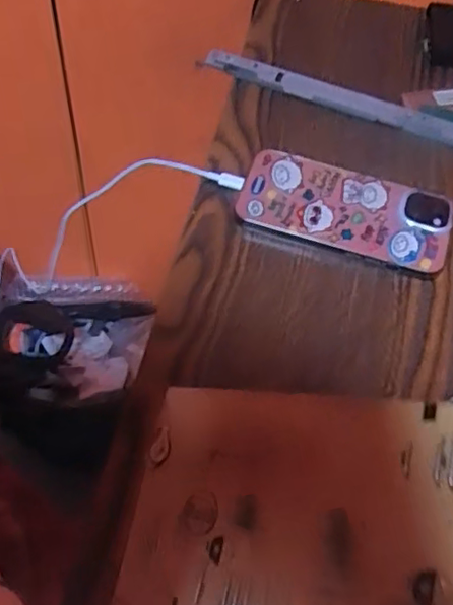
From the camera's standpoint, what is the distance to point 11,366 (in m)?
0.92

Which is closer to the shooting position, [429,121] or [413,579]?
[413,579]

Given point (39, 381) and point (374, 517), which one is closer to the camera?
point (374, 517)

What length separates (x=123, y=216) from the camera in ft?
3.71

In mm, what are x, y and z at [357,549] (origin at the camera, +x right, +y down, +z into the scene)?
(31, 60, 146)

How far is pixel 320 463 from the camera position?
0.532ft

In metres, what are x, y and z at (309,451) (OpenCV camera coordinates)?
(0.022, 0.041, 0.166)

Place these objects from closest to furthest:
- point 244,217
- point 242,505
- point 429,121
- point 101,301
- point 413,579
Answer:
point 413,579
point 242,505
point 244,217
point 429,121
point 101,301

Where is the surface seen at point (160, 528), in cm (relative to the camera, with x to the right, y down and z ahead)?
(-2.1, 7.1, 18.8)

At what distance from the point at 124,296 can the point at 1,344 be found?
0.22 meters

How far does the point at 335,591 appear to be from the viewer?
0.15m

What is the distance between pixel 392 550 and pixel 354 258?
0.30 m

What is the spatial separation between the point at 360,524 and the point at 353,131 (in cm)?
40.0

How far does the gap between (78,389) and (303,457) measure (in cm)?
79.6

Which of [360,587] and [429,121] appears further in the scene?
[429,121]

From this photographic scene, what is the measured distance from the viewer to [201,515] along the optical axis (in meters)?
0.18

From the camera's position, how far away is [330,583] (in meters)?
0.15

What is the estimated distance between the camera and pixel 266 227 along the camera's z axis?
43.3 centimetres

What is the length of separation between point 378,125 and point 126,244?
75.7 centimetres

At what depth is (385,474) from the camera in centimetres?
14.8

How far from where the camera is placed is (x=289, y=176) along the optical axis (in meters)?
0.45

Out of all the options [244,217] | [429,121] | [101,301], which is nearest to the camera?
[244,217]
